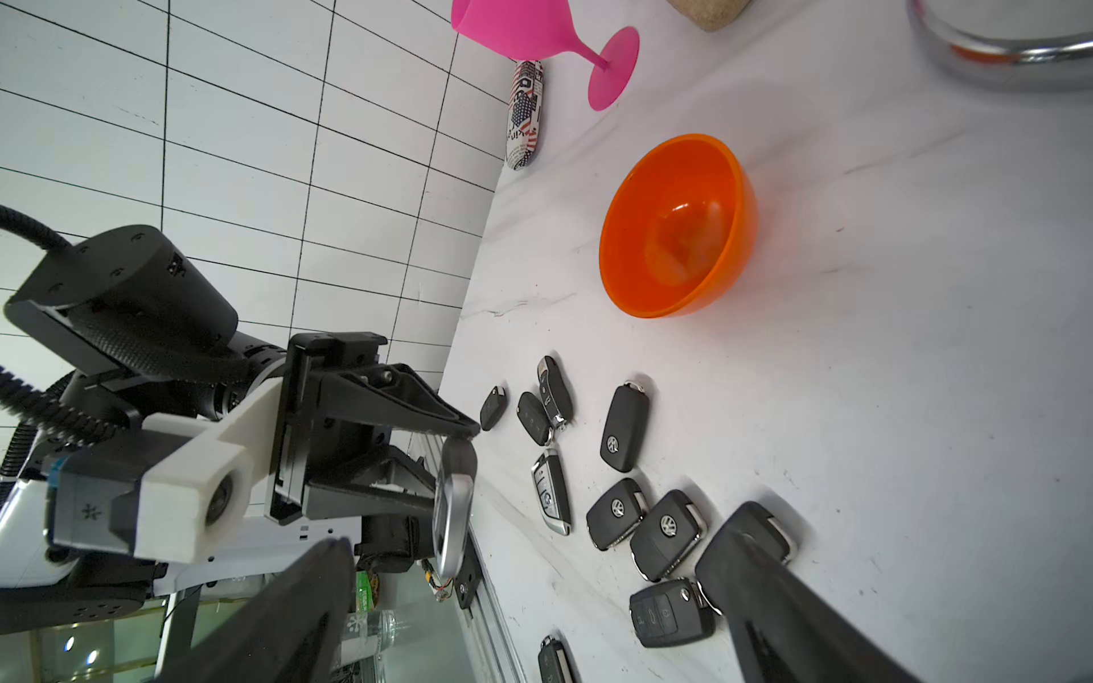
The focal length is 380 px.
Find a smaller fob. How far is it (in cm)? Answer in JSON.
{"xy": [628, 416], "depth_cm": 31.3}
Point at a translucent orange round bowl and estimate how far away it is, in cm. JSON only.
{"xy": [677, 240], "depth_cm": 29.0}
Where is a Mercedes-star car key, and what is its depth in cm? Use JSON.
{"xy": [669, 610], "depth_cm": 25.7}
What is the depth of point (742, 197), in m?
0.208
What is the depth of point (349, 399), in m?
0.199
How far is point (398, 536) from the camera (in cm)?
50.5
